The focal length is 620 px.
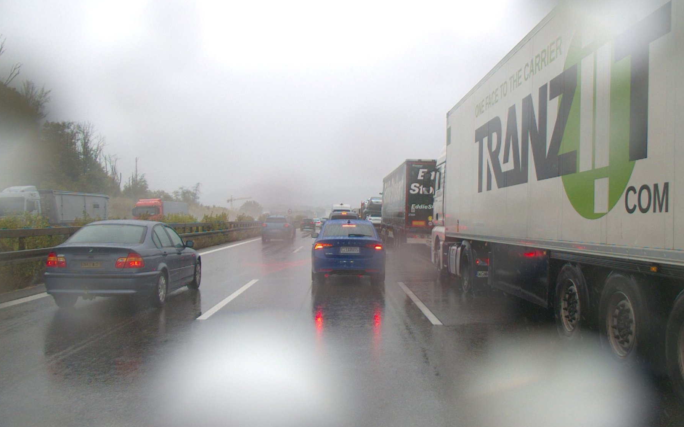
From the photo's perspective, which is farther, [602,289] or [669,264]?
[602,289]

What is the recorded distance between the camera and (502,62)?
33.2ft

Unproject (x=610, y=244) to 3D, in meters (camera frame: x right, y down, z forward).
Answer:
(2.66, 0.29, 6.03)

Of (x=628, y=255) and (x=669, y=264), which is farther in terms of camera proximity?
(x=628, y=255)

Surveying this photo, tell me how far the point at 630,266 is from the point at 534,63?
406 centimetres

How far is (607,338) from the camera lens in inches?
213

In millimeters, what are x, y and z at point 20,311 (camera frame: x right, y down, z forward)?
(-4759, 1385, 9224)

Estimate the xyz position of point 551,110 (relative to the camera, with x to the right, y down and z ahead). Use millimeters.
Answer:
(2656, -1243, 7765)

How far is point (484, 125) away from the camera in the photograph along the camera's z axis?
11309 mm

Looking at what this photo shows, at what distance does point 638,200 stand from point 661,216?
16.5 inches

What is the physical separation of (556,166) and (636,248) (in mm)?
2293

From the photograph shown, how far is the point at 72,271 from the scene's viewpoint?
9260 millimetres

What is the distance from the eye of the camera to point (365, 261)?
13.7 m

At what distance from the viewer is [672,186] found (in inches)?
180

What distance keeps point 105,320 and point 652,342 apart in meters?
7.33

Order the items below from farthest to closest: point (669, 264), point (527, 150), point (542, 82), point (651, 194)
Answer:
1. point (527, 150)
2. point (542, 82)
3. point (651, 194)
4. point (669, 264)

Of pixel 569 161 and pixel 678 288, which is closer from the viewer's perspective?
pixel 678 288

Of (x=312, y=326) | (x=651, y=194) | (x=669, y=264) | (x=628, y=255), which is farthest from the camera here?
(x=312, y=326)

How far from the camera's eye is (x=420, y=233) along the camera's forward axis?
86.5 ft

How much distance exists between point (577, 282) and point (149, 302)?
20.2 ft

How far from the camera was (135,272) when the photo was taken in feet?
30.7

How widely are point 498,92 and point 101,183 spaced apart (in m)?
6.47

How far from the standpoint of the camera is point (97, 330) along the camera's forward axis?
30.5 ft
